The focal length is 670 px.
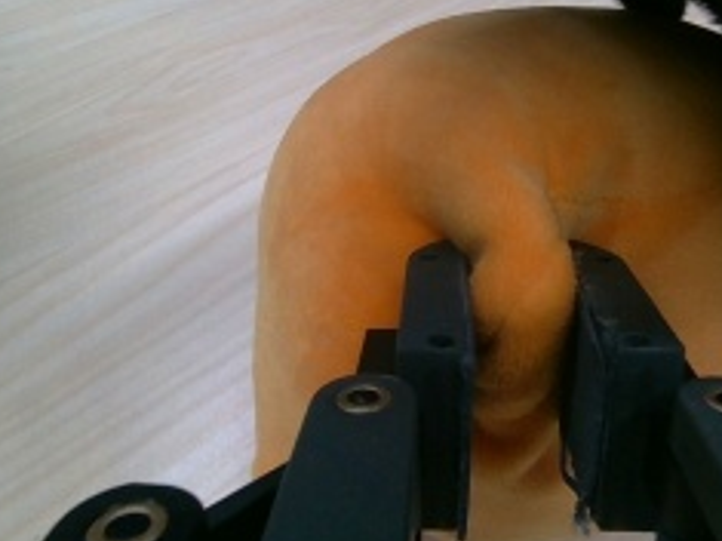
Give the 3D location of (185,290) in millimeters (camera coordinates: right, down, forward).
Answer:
(-54, 6, 221)

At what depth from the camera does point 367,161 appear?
10.2 centimetres

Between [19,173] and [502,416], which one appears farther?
[19,173]

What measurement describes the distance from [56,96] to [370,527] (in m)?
0.272

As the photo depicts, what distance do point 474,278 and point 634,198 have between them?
0.113ft

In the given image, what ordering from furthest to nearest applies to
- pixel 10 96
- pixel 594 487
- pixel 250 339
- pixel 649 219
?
pixel 10 96
pixel 250 339
pixel 649 219
pixel 594 487

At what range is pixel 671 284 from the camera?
0.101 m

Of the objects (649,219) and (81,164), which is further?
(81,164)

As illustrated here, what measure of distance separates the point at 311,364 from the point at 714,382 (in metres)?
0.066

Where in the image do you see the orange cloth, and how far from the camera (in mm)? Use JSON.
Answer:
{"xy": [526, 185], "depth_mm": 91}

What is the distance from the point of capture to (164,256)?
23.0cm

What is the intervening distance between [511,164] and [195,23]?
0.842 ft

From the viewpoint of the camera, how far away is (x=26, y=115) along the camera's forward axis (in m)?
0.276

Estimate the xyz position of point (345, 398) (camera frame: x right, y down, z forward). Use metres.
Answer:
(-0.001, 0.013, 0.072)

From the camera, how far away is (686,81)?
0.328ft

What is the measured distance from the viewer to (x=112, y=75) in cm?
28.9

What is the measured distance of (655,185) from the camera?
105 mm

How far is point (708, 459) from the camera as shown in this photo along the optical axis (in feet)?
0.198
